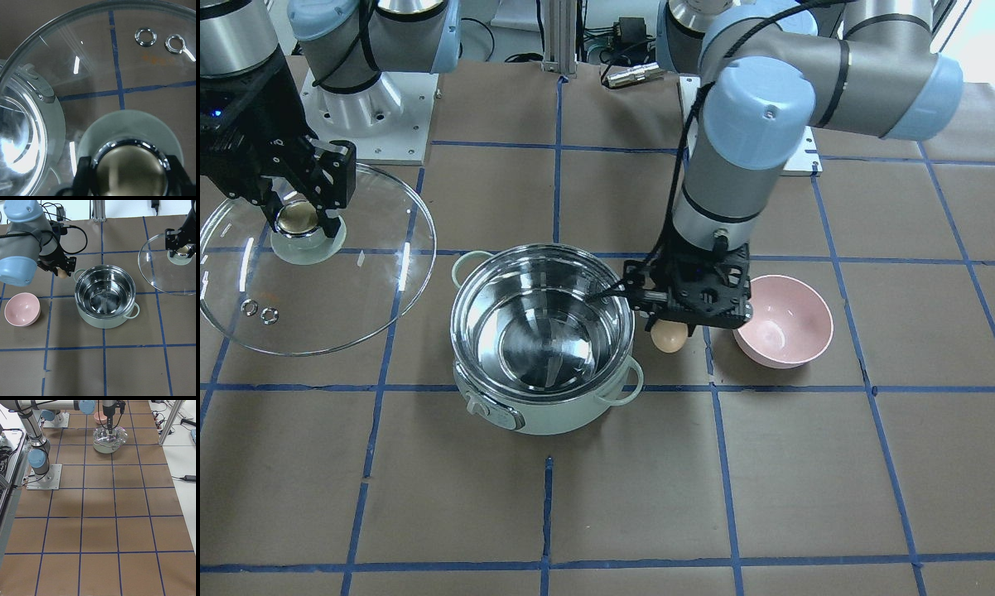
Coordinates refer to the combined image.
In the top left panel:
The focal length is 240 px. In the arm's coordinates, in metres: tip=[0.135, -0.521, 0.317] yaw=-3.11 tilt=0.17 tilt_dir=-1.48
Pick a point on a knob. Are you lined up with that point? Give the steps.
Knob: pixel (130, 176)
Where the gripper would land: (127, 169)
Error right in the image ≈ 0.000 m
Error up in the image ≈ 0.004 m
Image right, in the arm's axes = (cos(yaw), sin(yaw)) = (cos(-3.11), sin(-3.11)) = (-1.000, -0.032)
Image up, in the arm's axes = (-sin(yaw), cos(yaw)) = (0.032, -1.000)
Move = error right × image right + error up × image up = 0.000 × (-1.000, -0.032) + 0.004 × (0.032, -1.000) = (0.000, -0.004) m
New position = tip + move = (0.135, -0.521) + (0.000, -0.004) = (0.135, -0.525) m
Length of the move = √(0.000² + (-0.004)²) = 0.004 m
Lined up (within 0.02 m)? 0.004 < 0.02, so yes
